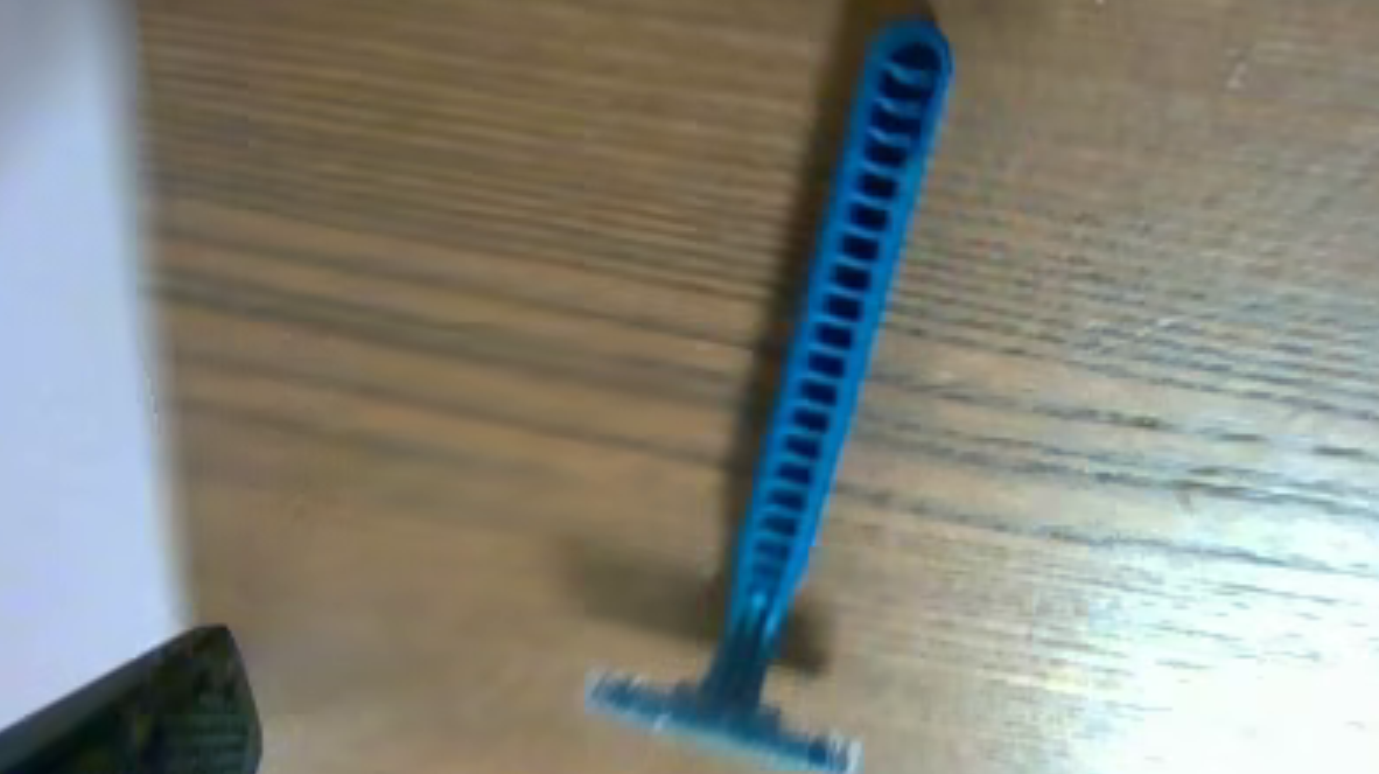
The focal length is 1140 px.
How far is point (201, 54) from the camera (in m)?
0.167
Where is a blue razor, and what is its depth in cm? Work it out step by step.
Position in the image: (712, 712)
Edge pixels: (718, 746), (935, 28)
Span in pixels = sqrt((935 - 718)^2 + (746 - 28)^2) = 750 px
Physical span: about 11.2 cm
Distance from the camera = focal length * physical span / span in pixels = 1140 * 11.2 / 750 = 17.0 cm
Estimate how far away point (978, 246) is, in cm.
16.3
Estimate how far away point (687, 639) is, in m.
0.188
